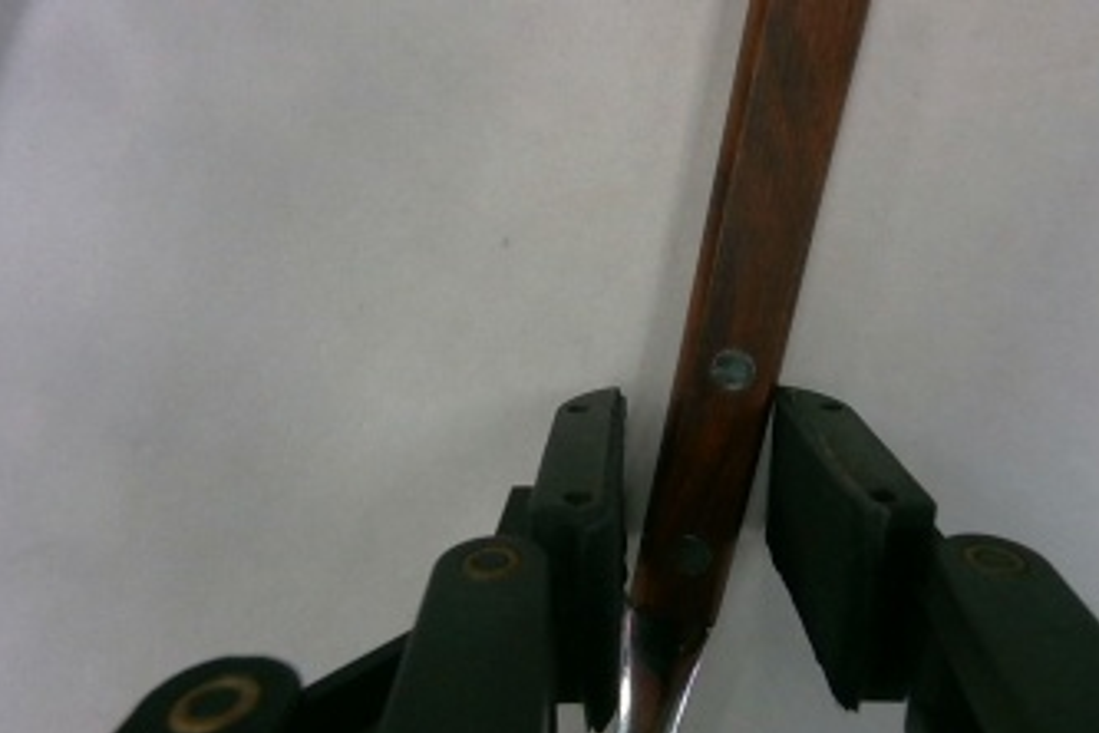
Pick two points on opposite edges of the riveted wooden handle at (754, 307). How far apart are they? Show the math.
True size: about 1.2 cm
Endpoints: (692, 292), (791, 316)
Apparent size = sqrt((791 - 692)^2 + (316 - 292)^2) = 102 px
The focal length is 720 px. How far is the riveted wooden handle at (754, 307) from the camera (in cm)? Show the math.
Distance from the camera = focal length * true size / apparent size = 720 * 1.2 / 102 = 8.5 cm
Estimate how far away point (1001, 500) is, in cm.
11.1
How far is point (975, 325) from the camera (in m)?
0.109
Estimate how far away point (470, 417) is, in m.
0.108
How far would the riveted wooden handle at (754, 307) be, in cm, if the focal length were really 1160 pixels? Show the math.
Distance from the camera = focal length * true size / apparent size = 1160 * 1.2 / 102 = 13.6 cm
